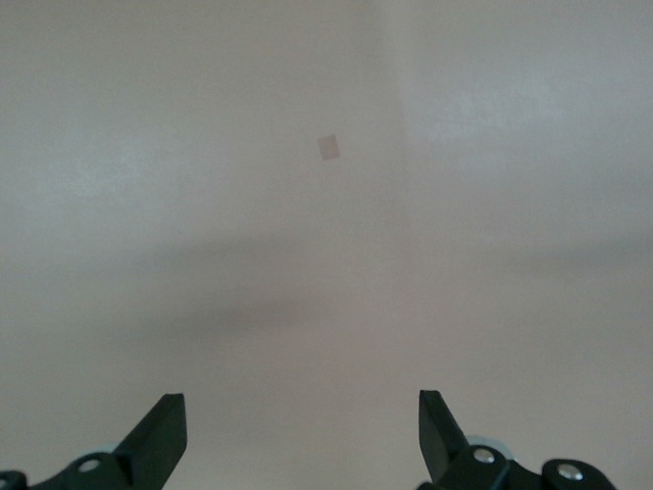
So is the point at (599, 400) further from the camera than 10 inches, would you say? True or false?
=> true
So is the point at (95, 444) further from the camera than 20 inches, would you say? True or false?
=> true
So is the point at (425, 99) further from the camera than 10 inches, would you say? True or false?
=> true
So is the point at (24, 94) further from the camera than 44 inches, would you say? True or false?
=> false
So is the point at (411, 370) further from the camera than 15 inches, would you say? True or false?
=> true
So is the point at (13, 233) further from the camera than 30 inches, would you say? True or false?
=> false
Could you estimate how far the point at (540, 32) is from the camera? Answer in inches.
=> 18.6
